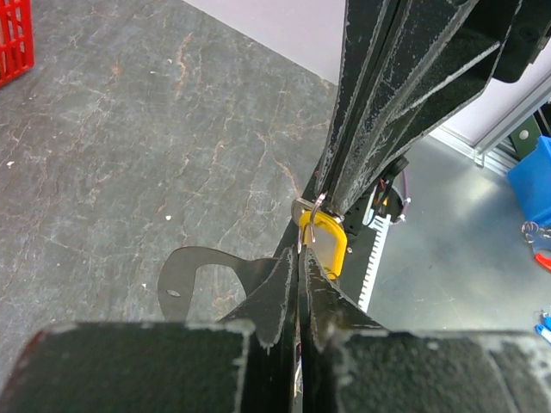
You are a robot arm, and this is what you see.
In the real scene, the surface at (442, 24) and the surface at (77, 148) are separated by 54.1 cm, point to point.
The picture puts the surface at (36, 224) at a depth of 46.2 cm.
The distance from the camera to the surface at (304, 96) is 74.0 cm.
